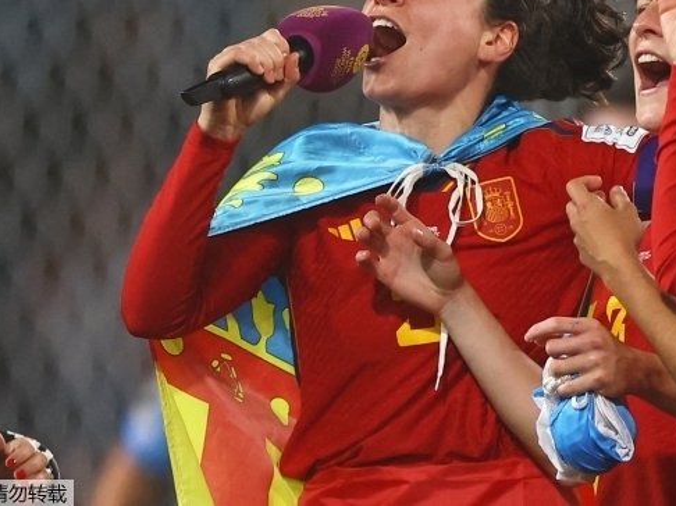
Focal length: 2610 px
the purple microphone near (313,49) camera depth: 3.21 m
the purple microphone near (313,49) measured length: 0.25 m
